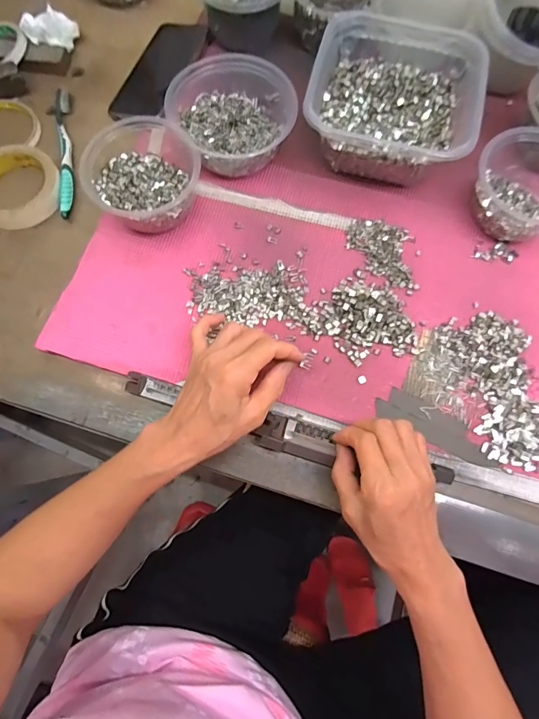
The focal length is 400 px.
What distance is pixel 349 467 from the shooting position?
339 millimetres

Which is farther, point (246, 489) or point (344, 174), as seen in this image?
point (246, 489)

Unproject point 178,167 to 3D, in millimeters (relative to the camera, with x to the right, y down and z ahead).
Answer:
(-100, -211, 439)

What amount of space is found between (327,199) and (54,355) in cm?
33.8

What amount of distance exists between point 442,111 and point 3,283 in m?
0.52

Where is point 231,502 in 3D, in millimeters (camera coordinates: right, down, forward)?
(-56, 210, 586)

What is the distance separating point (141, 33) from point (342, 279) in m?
0.44

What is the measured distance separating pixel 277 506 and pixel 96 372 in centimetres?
33.5

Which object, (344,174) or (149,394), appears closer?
(149,394)

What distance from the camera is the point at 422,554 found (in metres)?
0.30

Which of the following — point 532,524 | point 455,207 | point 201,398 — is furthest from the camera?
point 455,207

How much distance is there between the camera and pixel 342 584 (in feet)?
3.06

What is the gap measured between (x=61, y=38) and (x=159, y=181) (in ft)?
0.90

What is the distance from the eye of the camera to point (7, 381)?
396mm

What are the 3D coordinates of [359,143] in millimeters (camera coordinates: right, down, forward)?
(93, -225, 415)

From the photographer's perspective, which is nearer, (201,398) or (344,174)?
(201,398)

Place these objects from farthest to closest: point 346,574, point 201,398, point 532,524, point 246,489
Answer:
point 346,574 → point 246,489 → point 532,524 → point 201,398

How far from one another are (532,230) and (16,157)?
0.58 meters

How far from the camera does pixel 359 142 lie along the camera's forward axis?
0.42 metres

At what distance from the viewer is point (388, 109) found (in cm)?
46.1

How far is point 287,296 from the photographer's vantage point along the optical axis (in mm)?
416

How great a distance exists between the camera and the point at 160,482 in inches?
12.84

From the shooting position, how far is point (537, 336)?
1.339ft
